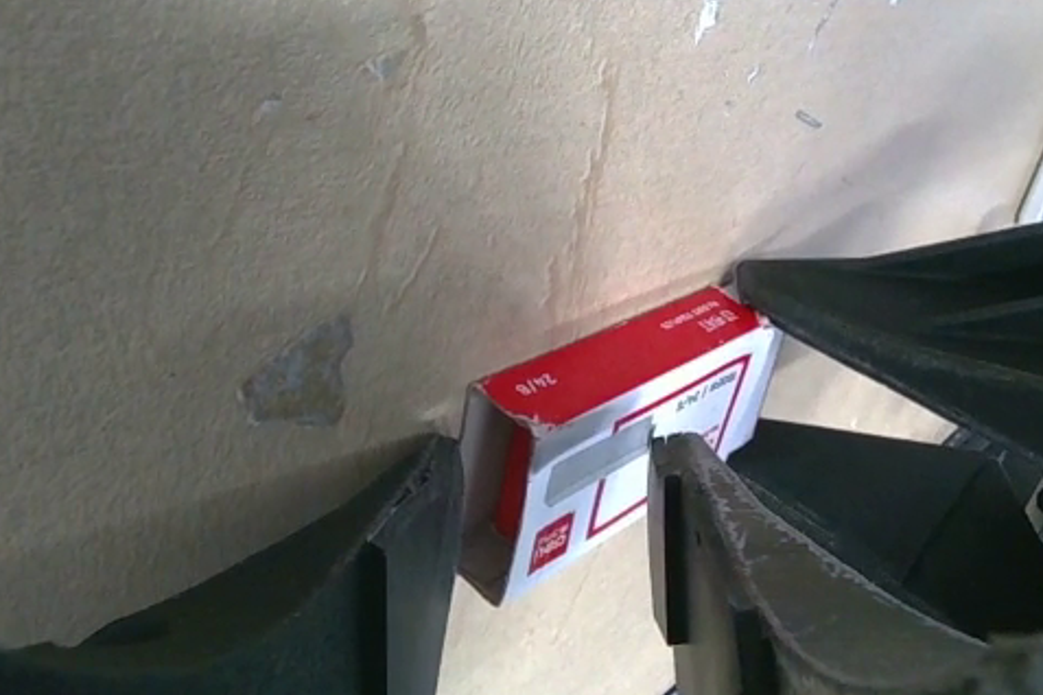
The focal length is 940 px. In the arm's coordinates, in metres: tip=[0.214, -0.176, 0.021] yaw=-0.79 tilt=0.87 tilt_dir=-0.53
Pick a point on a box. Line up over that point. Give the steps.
Box: pixel (571, 411)
Where the gripper would land: (556, 447)
Offset right in the image ≈ 0.004 m
Offset up in the image ≈ 0.004 m
Image right, in the arm's axes = (cos(yaw), sin(yaw)) = (cos(-0.79), sin(-0.79)) = (0.704, -0.710)
Image up, in the arm's axes = (-sin(yaw), cos(yaw)) = (0.710, 0.704)
Move = offset right * image right + offset up * image up = 0.004 * (0.704, -0.710) + 0.004 * (0.710, 0.704) = (0.006, 0.000) m
Target = tip + move = (0.214, -0.176) + (0.006, 0.000) = (0.220, -0.176) m
Length of the move = sqrt(0.006^2 + 0.000^2) = 0.006 m
Lined up to begin with (within 0.02 m)? 0.006 < 0.02, so yes
